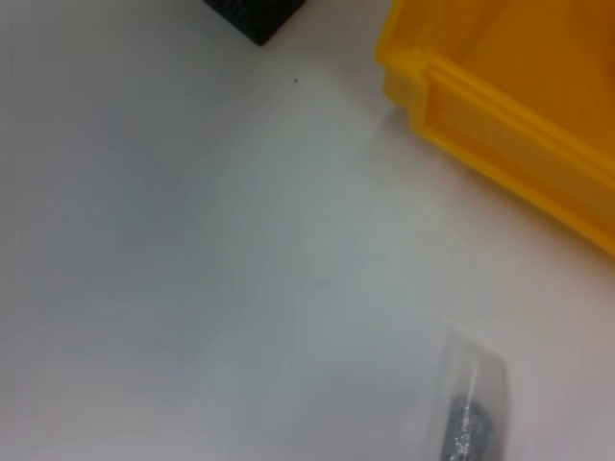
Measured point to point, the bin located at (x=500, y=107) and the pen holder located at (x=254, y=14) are 10.0 centimeters apart.
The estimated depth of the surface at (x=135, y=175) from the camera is 21.5 centimeters.
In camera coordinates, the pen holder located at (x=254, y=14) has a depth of 20.8 centimeters.
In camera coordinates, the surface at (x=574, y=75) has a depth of 21.4 centimeters.
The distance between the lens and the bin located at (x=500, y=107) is 15.2 centimeters.
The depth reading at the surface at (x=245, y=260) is 20.7 centimeters.
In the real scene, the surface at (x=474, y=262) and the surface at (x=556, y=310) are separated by 3.1 centimeters, point to point.
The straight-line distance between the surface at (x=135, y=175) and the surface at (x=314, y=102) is 7.2 centimeters.
